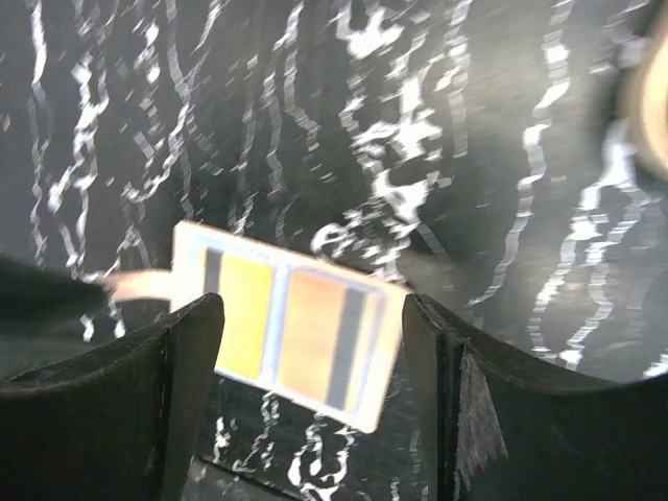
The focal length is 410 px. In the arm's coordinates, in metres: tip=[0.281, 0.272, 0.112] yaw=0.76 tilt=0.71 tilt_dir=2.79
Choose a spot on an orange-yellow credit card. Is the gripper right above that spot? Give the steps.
Orange-yellow credit card: pixel (311, 336)
Where the gripper would land: (375, 243)
Error right in the image ≈ -0.037 m
Error up in the image ≈ -0.062 m
Image right, in the arm's axes = (cos(yaw), sin(yaw)) = (cos(0.76), sin(0.76)) = (0.725, 0.689)
Image up, in the arm's axes = (-sin(yaw), cos(yaw)) = (-0.689, 0.725)
Move = error right * image right + error up * image up = -0.037 * (0.725, 0.689) + (-0.062) * (-0.689, 0.725) = (0.016, -0.070) m
New position = tip + move = (0.281, 0.272) + (0.016, -0.070) = (0.297, 0.202) m
Distance to move = sqrt(0.016^2 + (-0.070)^2) = 0.072 m
Lined up (within 0.02 m)? 0.072 >= 0.02, so no
